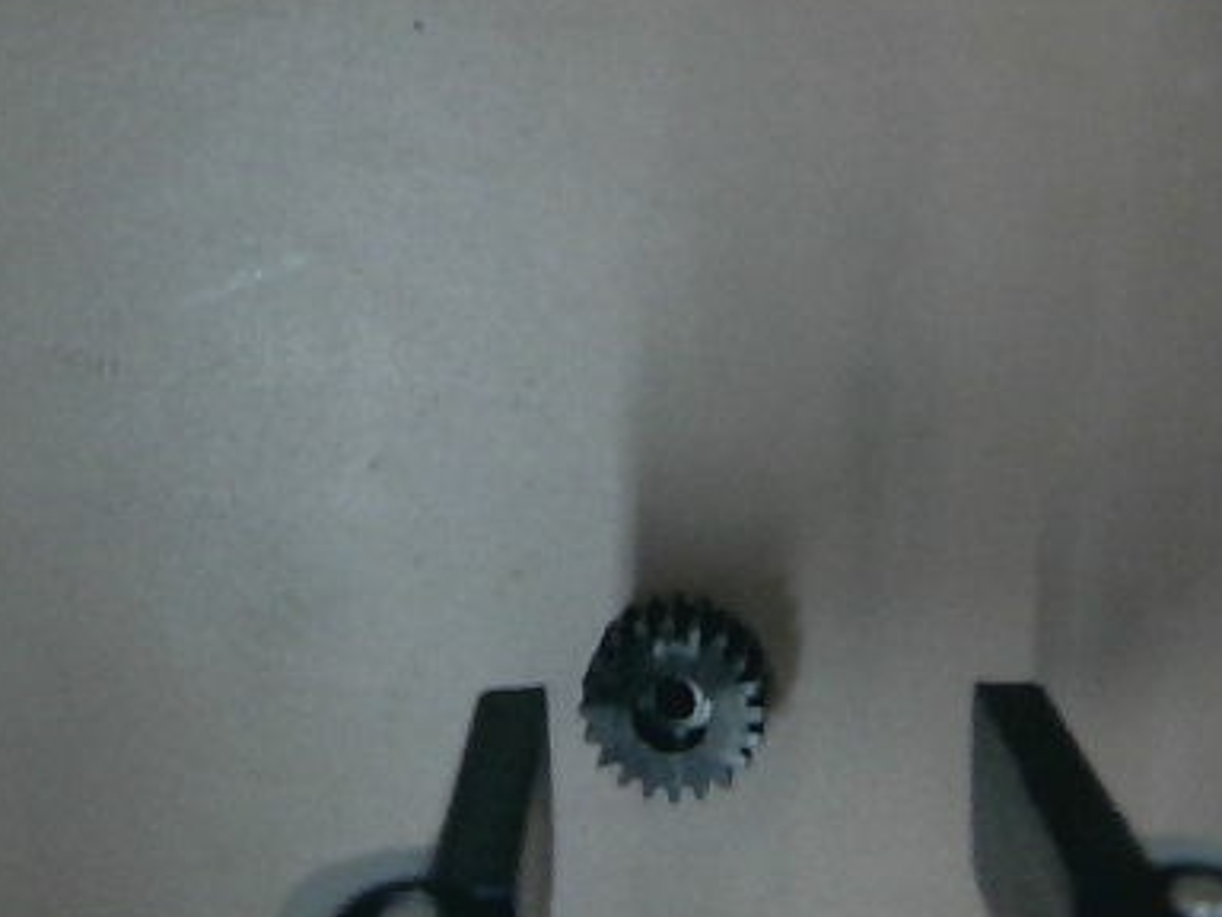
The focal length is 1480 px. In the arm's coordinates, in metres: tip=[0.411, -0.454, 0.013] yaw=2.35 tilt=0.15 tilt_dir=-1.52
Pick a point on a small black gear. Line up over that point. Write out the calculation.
Small black gear: at (676, 692)
Going straight down, the gripper lands at: (761, 744)
Offset right in the image: about -0.010 m
Offset up in the image: about 0.006 m
Image right, in the arm's axes = (cos(yaw), sin(yaw)) = (cos(2.35), sin(2.35)) = (-0.703, 0.711)
Image up, in the arm's axes = (-sin(yaw), cos(yaw)) = (-0.711, -0.703)
Move = offset right * image right + offset up * image up = -0.010 * (-0.703, 0.711) + 0.006 * (-0.711, -0.703) = (0.003, -0.011) m
Target = tip + move = (0.411, -0.454) + (0.003, -0.011) = (0.414, -0.465) m
Length of the move = sqrt(0.003^2 + (-0.011)^2) = 0.011 m
Lined up to begin with (within 0.02 m)? 0.011 < 0.02, so yes
